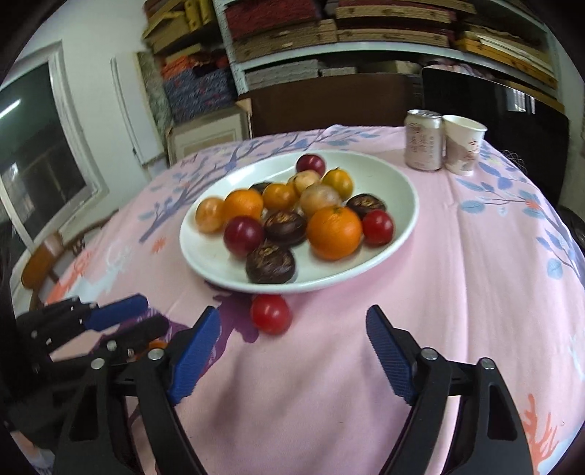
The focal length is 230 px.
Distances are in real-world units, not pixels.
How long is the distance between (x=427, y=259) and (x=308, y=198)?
0.125 m

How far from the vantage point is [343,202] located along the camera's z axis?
0.803ft

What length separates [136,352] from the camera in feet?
0.344

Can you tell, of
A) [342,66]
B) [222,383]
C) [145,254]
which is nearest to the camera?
[222,383]

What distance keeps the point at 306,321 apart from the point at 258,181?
22.9cm

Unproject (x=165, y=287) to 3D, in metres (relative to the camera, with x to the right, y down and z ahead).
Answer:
(-0.140, 0.042, 0.214)

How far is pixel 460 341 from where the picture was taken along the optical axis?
4.56 inches

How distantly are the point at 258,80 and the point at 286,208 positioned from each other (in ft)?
3.738

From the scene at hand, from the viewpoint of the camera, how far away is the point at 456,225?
194mm

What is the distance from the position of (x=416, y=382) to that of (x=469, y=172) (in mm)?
343

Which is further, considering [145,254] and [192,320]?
[145,254]

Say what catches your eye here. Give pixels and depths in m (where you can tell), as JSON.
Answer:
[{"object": "loose red fruit", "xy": [271, 313], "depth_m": 0.148}, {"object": "wooden chair", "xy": [44, 263]}, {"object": "pink patterned cloth", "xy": [475, 274], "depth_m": 0.147}, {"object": "white plate", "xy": [402, 175], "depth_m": 0.223}, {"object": "drink can", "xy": [424, 141], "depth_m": 0.260}, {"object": "paper cup", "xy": [463, 144], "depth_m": 0.228}]

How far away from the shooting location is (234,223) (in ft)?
0.626

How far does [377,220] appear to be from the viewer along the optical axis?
17.5cm

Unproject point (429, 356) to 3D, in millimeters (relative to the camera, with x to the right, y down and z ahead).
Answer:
(52, 41, 68)

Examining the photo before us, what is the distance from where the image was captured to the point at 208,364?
146mm

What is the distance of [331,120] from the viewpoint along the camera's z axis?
95.5cm

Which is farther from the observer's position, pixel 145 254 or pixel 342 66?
pixel 342 66
